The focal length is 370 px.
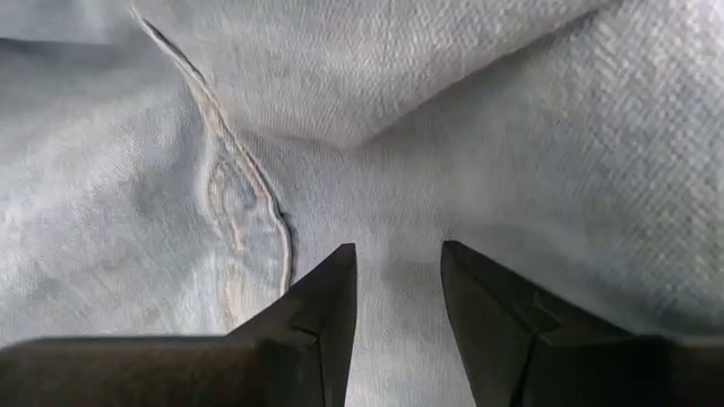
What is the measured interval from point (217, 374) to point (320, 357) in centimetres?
3.1

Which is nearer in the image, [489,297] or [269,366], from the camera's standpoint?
[269,366]

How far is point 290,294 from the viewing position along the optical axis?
0.073 m

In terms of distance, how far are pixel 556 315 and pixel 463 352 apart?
1.28 inches

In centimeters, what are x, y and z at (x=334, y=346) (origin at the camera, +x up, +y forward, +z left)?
(-2.9, 7.4, 0.6)

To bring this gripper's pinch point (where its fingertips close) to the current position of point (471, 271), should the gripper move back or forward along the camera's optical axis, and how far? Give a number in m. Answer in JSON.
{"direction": "back", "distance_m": 0.026}

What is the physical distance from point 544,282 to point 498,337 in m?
0.030

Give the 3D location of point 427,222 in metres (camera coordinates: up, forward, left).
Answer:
(-0.006, 0.114, -0.020)

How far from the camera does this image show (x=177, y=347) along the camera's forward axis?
0.034 metres

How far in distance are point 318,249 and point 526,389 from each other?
0.089 meters

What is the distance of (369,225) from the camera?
124 mm

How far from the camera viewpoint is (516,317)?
6.3 cm

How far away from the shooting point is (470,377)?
0.086 m

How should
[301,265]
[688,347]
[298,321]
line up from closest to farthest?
[688,347]
[298,321]
[301,265]

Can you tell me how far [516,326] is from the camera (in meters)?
0.063

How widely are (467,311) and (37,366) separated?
0.075 metres

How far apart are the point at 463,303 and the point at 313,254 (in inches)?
2.65

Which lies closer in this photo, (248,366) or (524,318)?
(248,366)

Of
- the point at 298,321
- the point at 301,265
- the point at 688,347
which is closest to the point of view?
the point at 688,347

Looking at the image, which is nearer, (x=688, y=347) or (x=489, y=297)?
(x=688, y=347)

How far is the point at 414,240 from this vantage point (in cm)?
11.7

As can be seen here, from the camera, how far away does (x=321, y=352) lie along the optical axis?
6.3cm

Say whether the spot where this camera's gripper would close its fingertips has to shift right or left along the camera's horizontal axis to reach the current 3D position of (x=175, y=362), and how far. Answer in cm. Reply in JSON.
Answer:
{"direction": "left", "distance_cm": 2.8}

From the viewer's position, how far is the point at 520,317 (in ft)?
0.207

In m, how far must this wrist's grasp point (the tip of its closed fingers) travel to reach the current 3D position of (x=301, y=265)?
0.048

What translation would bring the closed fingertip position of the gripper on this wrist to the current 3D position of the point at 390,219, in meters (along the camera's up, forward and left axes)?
(0.013, 0.011, 0.002)

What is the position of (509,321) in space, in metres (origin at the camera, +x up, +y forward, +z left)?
(-0.021, 0.065, -0.026)
